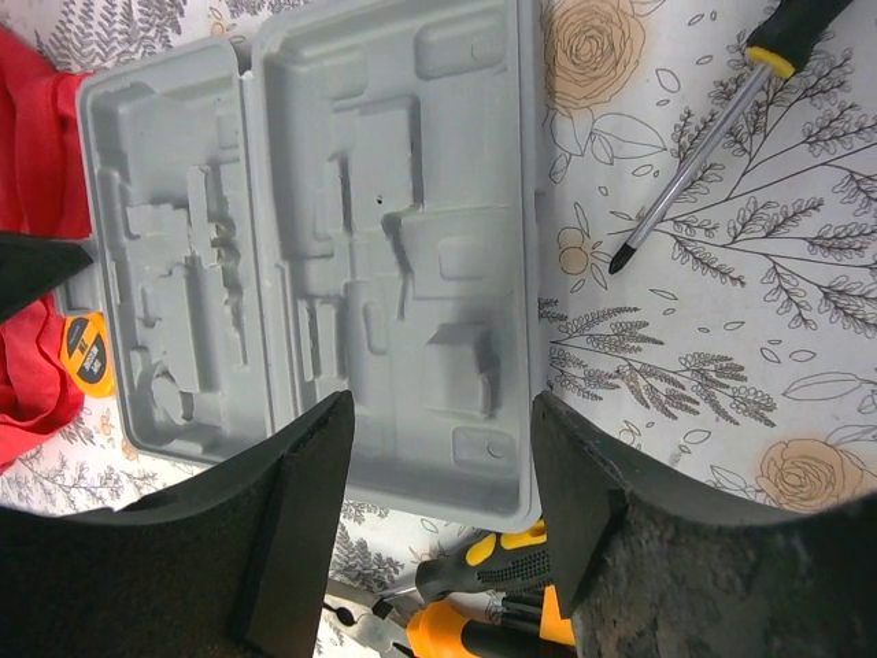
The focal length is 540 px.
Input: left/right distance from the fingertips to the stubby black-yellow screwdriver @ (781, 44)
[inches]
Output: right by 3.6 inches
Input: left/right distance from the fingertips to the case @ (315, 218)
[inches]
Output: left by 2.3 inches
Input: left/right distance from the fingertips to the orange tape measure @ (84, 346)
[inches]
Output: left by 8.4 inches
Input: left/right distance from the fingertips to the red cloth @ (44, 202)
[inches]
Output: left by 9.2 inches
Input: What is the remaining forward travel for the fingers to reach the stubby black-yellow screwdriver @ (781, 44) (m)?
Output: 0.072 meters
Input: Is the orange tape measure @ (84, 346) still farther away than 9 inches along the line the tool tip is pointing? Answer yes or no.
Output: no
